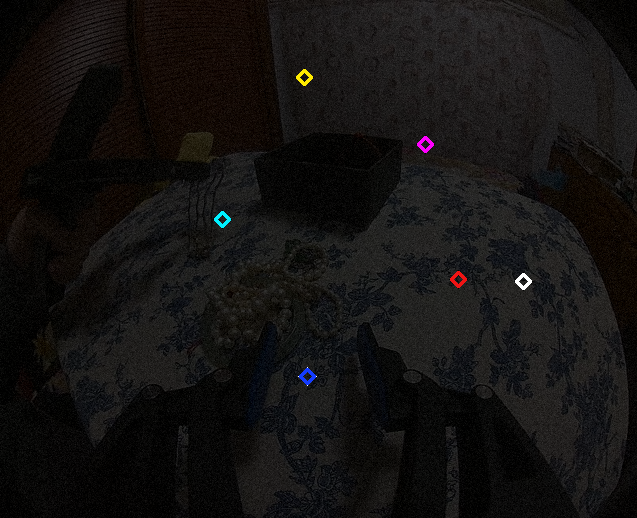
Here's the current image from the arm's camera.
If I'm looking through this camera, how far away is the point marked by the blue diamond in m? ~0.13 m.
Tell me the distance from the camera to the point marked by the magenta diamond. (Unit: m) ~1.73 m.
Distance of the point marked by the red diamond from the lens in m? ~0.17 m.
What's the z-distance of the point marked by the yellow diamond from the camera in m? ~1.72 m.
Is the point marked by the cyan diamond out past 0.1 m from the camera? Yes.
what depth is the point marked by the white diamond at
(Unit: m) ~0.16 m.
